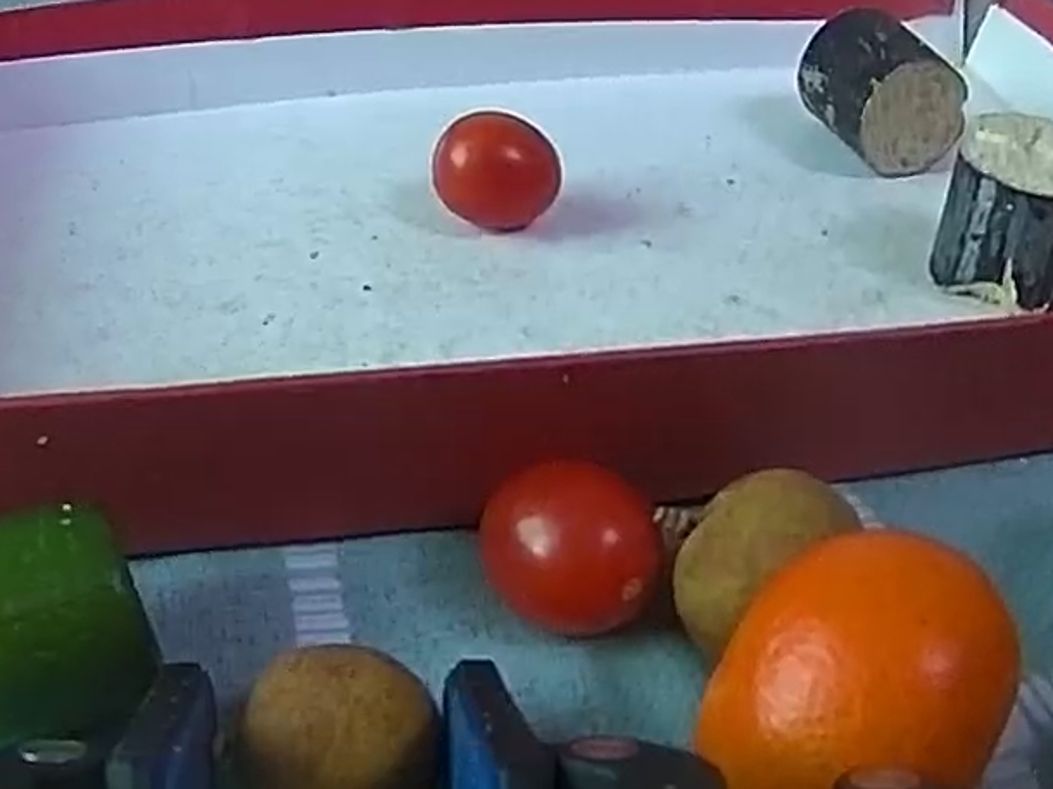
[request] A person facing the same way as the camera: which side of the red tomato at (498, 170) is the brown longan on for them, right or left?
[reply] left
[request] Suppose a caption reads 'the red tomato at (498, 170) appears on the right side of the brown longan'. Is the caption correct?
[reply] yes
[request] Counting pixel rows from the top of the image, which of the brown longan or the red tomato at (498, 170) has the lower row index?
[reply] the red tomato
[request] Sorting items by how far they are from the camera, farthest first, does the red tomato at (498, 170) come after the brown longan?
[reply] no
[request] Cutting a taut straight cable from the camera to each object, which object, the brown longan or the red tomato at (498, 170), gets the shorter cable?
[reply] the brown longan
